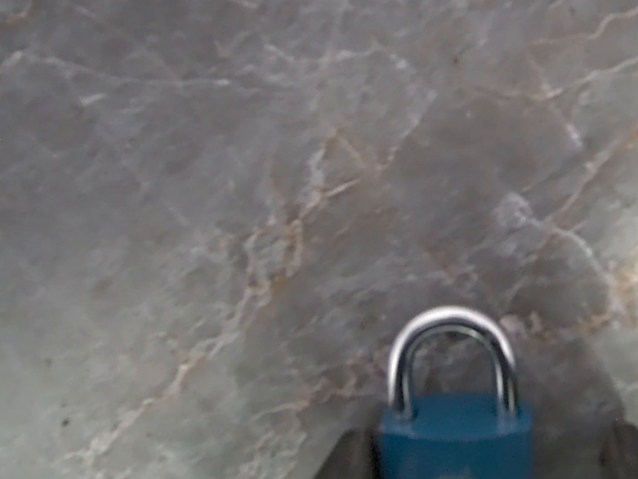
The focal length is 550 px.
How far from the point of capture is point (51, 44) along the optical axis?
0.101 metres

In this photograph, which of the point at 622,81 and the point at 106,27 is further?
the point at 106,27

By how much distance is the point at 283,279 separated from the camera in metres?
0.101

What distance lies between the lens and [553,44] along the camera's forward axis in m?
0.075

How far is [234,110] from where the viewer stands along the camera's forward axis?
9.5cm

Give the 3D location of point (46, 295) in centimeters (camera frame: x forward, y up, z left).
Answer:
(11.6, -0.8, 4.5)

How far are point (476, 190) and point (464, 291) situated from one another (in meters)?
0.017

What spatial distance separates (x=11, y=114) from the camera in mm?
107

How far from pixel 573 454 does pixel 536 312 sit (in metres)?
0.026

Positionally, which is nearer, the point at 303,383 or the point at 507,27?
the point at 507,27

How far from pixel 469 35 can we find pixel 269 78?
32mm

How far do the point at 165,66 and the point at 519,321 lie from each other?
7.0 centimetres

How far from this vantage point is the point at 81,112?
10.3 centimetres

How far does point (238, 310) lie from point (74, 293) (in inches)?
1.14

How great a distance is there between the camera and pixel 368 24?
0.083 meters

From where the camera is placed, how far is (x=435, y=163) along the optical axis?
0.285 feet

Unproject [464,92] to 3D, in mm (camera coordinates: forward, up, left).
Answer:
(82, 21, -22)

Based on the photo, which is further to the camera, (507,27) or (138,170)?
(138,170)

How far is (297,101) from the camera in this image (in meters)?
0.091

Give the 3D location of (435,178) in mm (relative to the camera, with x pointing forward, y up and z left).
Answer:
(88, 9, -19)
